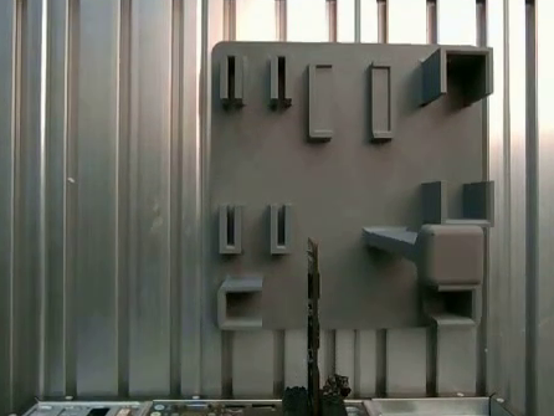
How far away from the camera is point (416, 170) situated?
14.74 inches

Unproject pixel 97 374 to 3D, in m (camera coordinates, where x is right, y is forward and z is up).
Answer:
(-0.136, 0.372, -0.126)

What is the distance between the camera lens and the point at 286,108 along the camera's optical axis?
0.371 meters

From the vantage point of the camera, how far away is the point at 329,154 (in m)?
0.372

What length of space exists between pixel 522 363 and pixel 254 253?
22.7cm

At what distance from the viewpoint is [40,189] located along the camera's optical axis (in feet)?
1.221

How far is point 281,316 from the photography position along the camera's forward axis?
1.223 ft

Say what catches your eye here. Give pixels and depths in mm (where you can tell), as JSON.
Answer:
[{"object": "plate", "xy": [344, 167], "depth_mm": 373}, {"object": "ram", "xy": [313, 297]}]

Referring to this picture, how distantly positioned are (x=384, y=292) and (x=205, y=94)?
203 mm

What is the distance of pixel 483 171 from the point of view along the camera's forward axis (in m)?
0.377

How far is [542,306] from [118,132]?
1.164 feet

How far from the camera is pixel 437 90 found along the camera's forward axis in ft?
1.126

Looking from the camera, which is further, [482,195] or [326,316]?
[326,316]

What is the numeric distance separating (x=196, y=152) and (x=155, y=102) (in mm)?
49

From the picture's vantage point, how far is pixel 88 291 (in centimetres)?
37.3

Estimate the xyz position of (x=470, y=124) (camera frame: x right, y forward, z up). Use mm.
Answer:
(149, 377, 64)

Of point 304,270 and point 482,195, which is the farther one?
point 304,270
